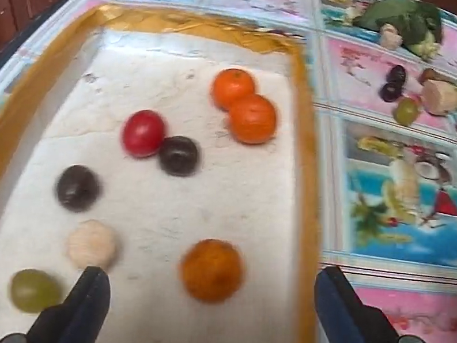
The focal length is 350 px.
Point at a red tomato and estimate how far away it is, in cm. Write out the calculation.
Position in the image: (144, 131)
Edges: (130, 155), (156, 112)
Apparent size = sqrt((156 - 130)**2 + (155 - 112)**2) = 50 px
Real size ~ 3.2 cm
Depth = focal length * real size / apparent size = 350 * 3.2 / 50 = 22.4 cm
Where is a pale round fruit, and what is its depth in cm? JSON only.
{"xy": [93, 242], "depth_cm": 17.6}
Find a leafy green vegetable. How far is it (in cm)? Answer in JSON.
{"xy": [407, 20], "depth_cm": 37.2}
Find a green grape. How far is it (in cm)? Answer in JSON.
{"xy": [34, 291], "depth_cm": 15.4}
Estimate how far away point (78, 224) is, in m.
0.198
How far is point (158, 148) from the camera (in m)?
0.223
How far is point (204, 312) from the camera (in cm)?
17.5
